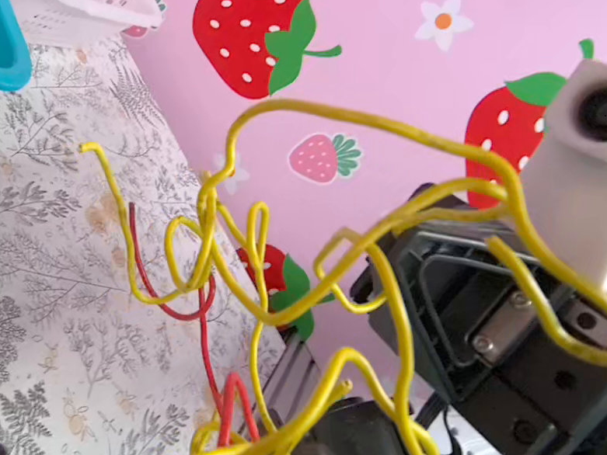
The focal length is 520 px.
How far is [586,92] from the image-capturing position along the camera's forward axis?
0.24 meters

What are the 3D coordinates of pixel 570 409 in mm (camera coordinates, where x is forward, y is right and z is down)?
(231, 91, 60)

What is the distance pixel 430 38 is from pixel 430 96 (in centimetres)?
7.0

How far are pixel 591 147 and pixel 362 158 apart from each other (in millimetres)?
526

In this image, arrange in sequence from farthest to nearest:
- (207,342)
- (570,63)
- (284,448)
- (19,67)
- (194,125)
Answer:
(194,125) > (570,63) > (207,342) > (19,67) > (284,448)

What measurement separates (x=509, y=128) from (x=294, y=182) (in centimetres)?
27.0

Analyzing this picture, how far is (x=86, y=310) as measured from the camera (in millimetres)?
401

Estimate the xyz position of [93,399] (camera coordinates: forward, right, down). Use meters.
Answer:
(0.370, -0.155, 0.120)

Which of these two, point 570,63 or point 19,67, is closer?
point 19,67

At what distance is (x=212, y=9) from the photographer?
0.76 m

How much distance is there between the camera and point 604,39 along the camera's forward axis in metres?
0.69

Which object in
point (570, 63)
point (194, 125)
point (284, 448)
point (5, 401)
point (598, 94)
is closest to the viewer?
point (284, 448)

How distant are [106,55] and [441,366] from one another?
588mm

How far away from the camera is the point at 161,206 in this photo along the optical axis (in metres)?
0.60

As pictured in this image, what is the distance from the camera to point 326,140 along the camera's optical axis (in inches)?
30.18

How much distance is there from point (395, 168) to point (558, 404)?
0.54m

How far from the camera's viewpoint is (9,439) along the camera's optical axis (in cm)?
29.0

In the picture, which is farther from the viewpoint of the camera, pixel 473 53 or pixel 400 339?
pixel 473 53

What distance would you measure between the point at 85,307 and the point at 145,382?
0.08 metres

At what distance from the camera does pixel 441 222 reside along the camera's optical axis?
0.705 feet

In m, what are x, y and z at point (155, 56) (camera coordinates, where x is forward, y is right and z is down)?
(0.789, -0.238, -0.255)

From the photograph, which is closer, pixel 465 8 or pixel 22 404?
pixel 22 404

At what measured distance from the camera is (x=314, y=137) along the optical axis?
768 mm
